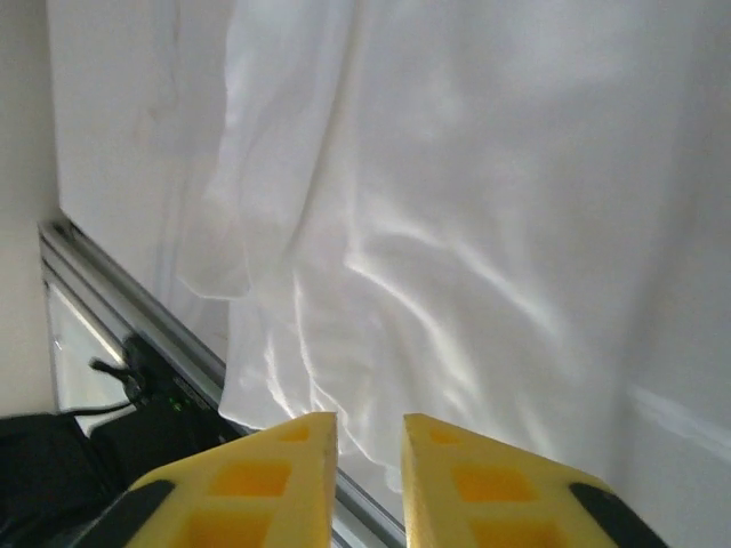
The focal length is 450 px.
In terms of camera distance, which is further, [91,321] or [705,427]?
[91,321]

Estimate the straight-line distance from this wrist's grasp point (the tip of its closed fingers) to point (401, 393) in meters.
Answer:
0.12

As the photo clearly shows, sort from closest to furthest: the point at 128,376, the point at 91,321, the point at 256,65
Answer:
the point at 256,65, the point at 128,376, the point at 91,321

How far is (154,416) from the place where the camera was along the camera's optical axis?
12.74 inches

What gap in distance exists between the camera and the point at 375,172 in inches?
7.59

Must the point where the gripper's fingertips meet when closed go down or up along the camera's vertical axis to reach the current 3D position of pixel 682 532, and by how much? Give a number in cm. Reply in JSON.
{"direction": "down", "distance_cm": 5.1}

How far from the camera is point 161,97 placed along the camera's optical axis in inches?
11.34

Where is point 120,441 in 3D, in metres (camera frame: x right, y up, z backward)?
(-0.164, -0.113, -0.300)

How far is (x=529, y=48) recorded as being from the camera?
14.4 cm

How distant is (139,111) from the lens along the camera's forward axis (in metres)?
0.31

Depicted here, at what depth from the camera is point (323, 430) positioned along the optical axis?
8.3 cm

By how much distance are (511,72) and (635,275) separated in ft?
0.25

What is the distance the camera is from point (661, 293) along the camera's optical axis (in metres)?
0.14

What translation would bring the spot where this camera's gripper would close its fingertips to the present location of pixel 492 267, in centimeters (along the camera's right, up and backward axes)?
(4.7, 3.6, -7.3)

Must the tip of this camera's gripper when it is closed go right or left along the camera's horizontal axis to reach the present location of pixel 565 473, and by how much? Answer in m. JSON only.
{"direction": "right", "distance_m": 0.029}

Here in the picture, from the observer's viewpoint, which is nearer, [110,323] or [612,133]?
[612,133]

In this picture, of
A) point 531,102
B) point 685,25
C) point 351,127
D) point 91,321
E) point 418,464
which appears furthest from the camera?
point 91,321

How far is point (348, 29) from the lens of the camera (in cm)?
18.6

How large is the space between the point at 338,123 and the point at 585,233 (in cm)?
11.3

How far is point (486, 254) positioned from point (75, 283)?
45.3cm

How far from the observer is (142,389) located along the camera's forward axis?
0.37 meters

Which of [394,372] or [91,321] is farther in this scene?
[91,321]

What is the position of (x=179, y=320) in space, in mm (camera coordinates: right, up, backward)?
(-137, -34, -333)

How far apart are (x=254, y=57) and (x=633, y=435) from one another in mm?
232

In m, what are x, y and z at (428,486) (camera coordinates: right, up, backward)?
(0.010, -0.032, -0.067)

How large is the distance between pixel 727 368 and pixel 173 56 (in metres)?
0.31

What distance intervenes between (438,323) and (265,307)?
116 millimetres
